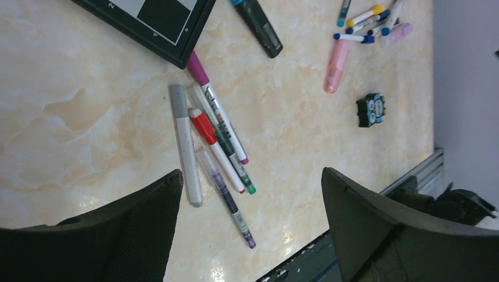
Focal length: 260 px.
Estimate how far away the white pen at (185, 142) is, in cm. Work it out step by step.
Physical size ≈ 12.2 cm
Edge pixels: (176, 84), (196, 206)
Apparent size = √((196 − 176)² + (206 − 84)²) = 124 px
Depth = focal length × physical size / apparent size = 260 × 12.2 / 124 = 25.6 cm
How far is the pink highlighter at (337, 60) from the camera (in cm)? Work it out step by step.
Physical size ≈ 8.4 cm
Edge pixels: (328, 92), (344, 40)
Apparent size = √((344 − 328)² + (92 − 40)²) = 54 px
Depth = focal length × physical size / apparent size = 260 × 8.4 / 54 = 40.4 cm
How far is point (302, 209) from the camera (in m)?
0.373
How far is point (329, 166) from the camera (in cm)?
40.6
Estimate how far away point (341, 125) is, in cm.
41.8
